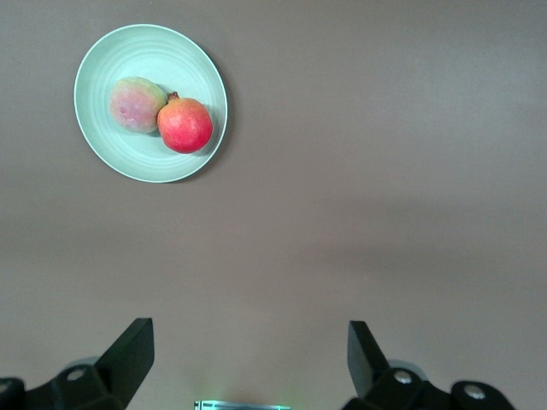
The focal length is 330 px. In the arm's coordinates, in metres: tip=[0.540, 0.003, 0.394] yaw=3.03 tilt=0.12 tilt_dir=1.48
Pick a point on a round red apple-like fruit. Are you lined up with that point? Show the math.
Round red apple-like fruit: pixel (185, 124)
Spot straight below the gripper: (265, 185)
Error right in the picture ≈ -0.108 m
Error up in the picture ≈ 0.100 m
Picture right, in the arm's axes = (cos(yaw), sin(yaw)) = (cos(3.03), sin(3.03)) = (-0.994, 0.111)
Picture up, in the arm's axes = (-sin(yaw), cos(yaw)) = (-0.111, -0.994)
Move = error right × picture right + error up × picture up = -0.108 × (-0.994, 0.111) + 0.100 × (-0.111, -0.994) = (0.096, -0.111) m
New position = tip + move = (0.540, 0.003) + (0.096, -0.111) = (0.636, -0.108) m
Length of the move = √(0.096² + (-0.111)²) = 0.147 m
Lined up (within 0.02 m)? 0.147 ≥ 0.02, so no
